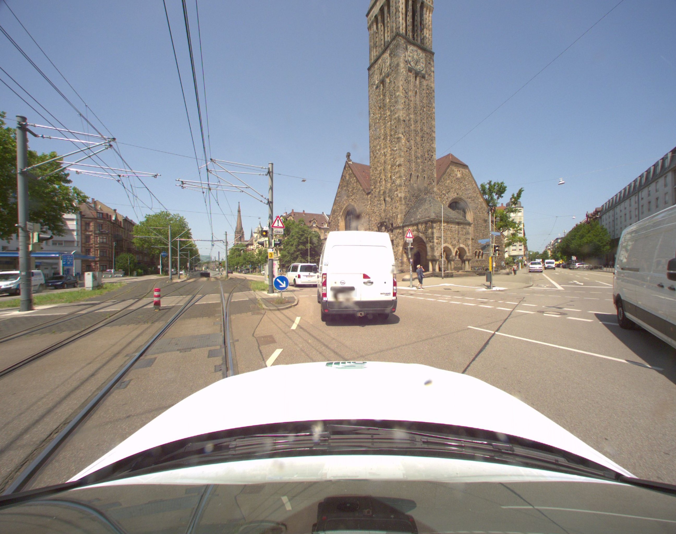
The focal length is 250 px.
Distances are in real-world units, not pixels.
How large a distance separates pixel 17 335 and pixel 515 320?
12915 millimetres

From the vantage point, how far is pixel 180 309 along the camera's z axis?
9.69 m

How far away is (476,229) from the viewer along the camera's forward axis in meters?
44.3

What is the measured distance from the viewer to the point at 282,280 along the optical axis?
10.0 metres

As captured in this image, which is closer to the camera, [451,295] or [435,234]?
[451,295]

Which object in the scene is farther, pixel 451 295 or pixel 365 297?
pixel 451 295

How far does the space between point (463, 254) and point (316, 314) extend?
97.0 feet

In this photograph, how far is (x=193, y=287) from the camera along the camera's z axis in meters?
21.3

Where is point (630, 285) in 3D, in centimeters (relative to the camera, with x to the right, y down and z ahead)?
(613, 43, 540)

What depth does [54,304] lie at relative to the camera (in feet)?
37.6

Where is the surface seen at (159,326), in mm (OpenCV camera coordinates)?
(-4877, 1600, 6718)

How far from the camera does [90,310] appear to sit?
31.9ft

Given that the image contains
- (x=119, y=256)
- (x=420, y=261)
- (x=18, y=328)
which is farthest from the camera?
(x=119, y=256)

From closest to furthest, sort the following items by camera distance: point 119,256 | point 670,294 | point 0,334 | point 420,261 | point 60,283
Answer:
point 670,294, point 0,334, point 60,283, point 420,261, point 119,256

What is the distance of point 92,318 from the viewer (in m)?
8.12

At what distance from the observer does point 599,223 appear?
226 feet

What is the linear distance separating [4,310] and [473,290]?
79.0 feet

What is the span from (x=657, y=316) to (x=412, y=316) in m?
4.73

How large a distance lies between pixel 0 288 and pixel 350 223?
40022 millimetres

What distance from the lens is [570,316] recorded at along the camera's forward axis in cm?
774

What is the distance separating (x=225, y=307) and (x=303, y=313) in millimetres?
3712

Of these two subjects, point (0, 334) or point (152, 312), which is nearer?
point (0, 334)

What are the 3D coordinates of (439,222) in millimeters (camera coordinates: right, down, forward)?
(11214, -4964, 29465)
